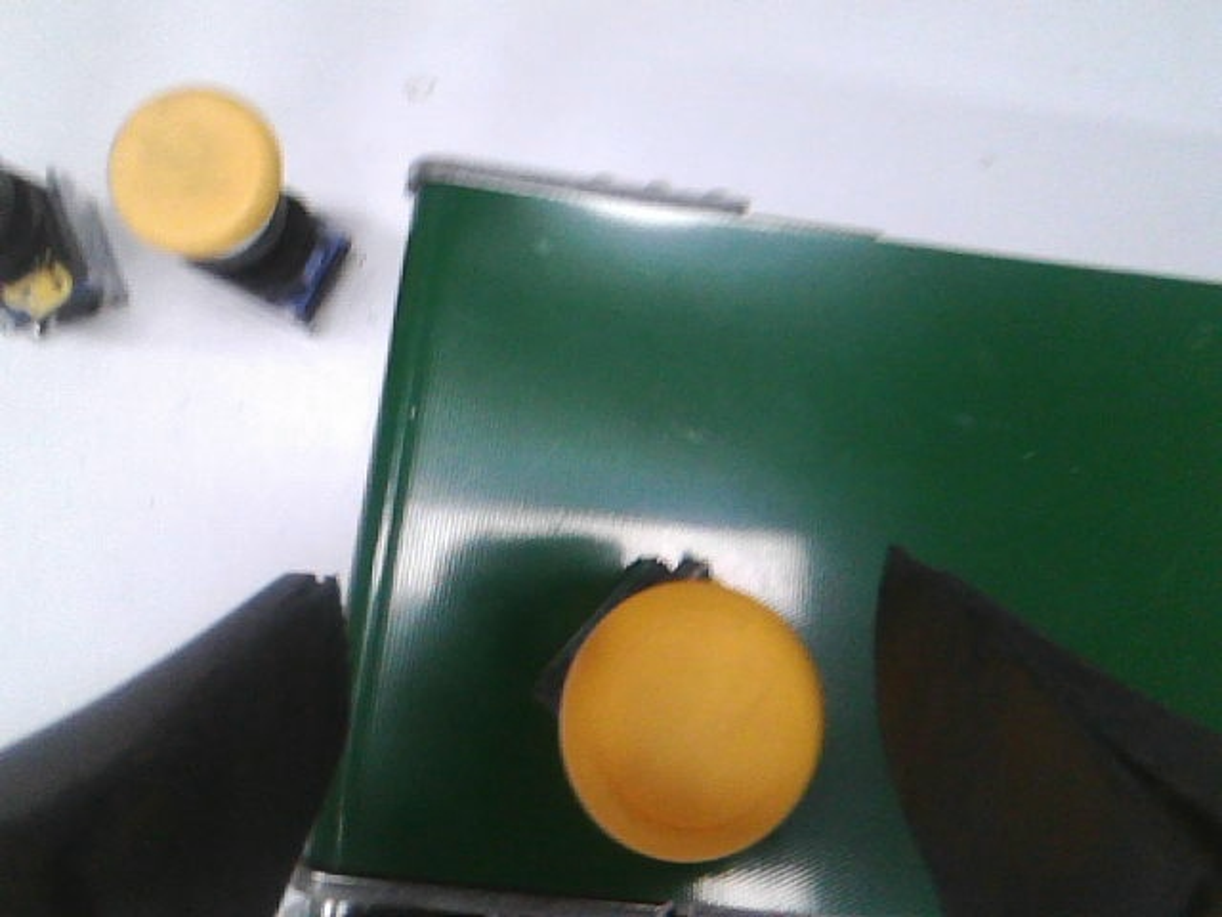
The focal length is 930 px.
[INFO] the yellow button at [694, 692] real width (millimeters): 38
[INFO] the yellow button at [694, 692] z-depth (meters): 0.14
